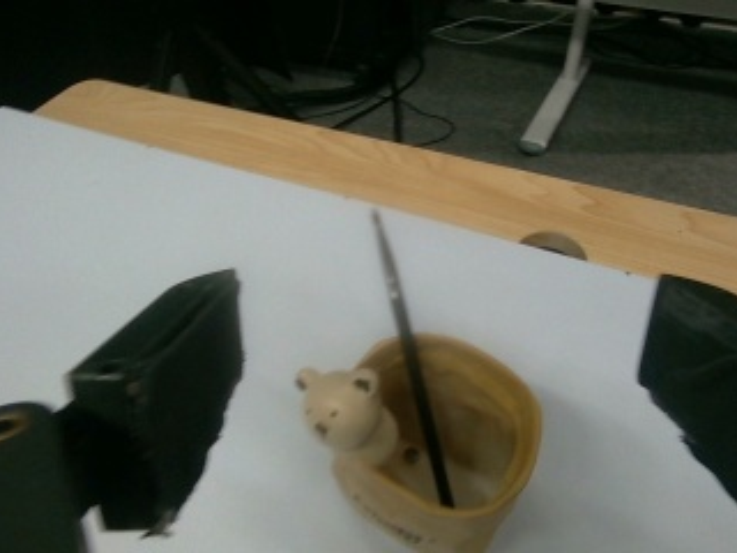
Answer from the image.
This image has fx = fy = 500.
Relative to the camera, the spot at (120, 406) sits at a depth of 64 millimetres.
Relative to the camera, the spot at (724, 79) sits at a depth of 1493 millimetres.
Relative to the camera, the spot at (1, 190) sits at a depth of 431 millimetres.
Relative to the camera, the spot at (703, 44) sits at a depth of 1618 millimetres.
